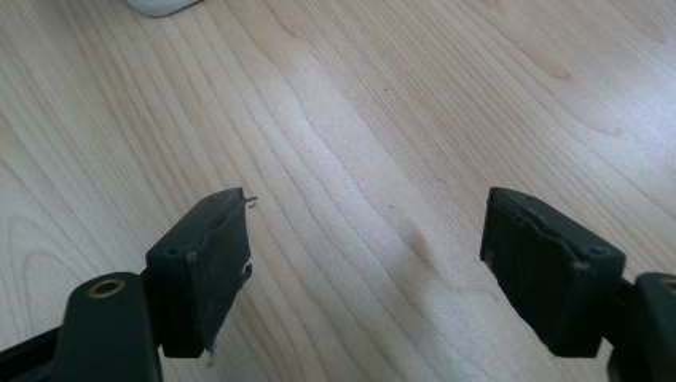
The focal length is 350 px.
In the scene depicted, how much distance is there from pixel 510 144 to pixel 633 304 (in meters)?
0.10

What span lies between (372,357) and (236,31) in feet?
0.48

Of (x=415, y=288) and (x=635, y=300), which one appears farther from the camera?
(x=415, y=288)

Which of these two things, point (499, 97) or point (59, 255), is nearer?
point (59, 255)

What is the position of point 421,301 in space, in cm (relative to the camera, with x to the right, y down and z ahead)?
(3.1, 4.1, 12.9)

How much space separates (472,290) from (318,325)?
60mm

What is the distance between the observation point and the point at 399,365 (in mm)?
122

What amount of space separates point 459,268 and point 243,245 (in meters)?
0.09

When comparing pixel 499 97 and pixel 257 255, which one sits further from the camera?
pixel 499 97

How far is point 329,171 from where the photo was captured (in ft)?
0.46

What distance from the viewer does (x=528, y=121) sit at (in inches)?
6.05

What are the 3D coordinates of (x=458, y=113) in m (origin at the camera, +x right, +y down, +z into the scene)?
(0.053, -0.034, 0.152)

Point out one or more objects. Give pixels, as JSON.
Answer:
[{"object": "white bin", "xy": [160, 7]}]

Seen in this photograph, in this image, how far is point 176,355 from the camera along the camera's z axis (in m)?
0.07

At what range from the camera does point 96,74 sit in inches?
5.59

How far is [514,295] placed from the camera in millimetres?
85

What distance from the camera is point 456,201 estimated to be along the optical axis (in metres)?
0.14

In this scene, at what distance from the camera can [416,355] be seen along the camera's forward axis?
0.405 ft
